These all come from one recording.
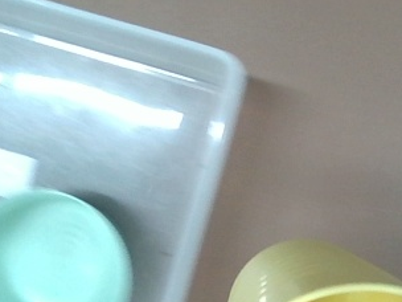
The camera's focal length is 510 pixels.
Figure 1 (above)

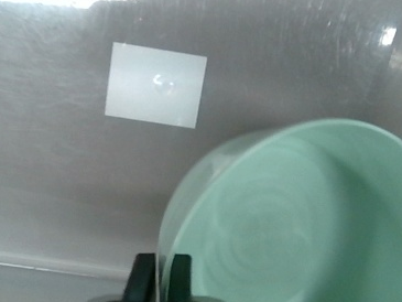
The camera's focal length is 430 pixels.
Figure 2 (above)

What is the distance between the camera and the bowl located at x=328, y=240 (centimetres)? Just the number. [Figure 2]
20.1
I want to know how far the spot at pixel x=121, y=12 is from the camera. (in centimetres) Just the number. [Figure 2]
19.6
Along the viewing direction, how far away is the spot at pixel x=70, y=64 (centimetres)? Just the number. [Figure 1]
40.1
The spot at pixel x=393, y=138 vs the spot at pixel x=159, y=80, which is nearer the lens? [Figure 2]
spot at pixel x=393, y=138
